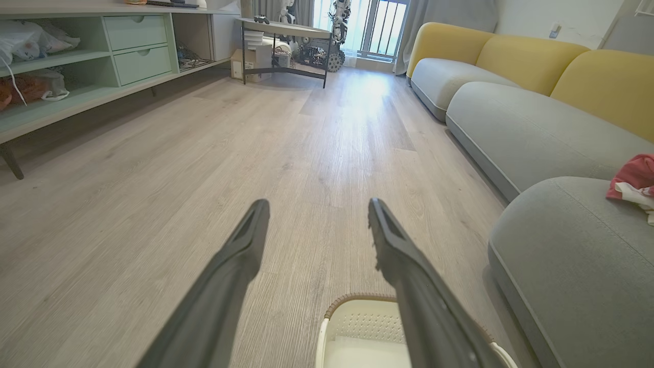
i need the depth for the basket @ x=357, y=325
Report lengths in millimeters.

468 millimeters

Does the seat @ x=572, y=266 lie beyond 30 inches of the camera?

no

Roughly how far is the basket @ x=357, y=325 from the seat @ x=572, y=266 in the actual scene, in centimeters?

41.2 centimeters

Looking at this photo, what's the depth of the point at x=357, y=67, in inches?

140.2 inches

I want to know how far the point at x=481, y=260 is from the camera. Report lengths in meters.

0.764 meters

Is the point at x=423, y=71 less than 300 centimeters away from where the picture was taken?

yes

